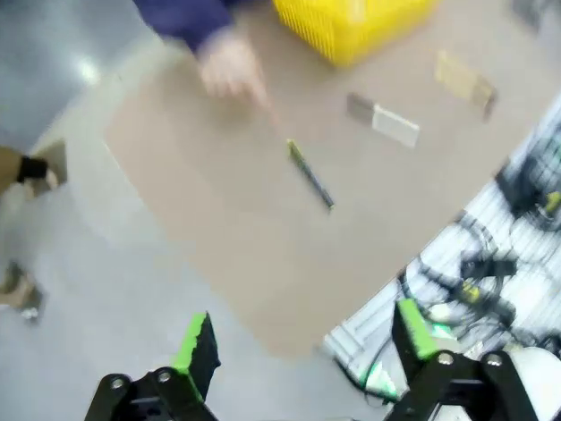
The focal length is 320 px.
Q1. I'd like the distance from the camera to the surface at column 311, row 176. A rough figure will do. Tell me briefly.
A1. Roughly 0.51 m from the viewpoint.

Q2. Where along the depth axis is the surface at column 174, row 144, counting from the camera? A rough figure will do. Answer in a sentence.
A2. That's 0.55 m.

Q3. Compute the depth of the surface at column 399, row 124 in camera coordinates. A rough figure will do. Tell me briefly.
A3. Roughly 0.51 m.

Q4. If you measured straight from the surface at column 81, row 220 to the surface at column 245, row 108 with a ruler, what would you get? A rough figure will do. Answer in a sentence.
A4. My estimate is 1.40 m.

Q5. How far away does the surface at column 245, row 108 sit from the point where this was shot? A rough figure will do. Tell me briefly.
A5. 0.54 m, roughly.

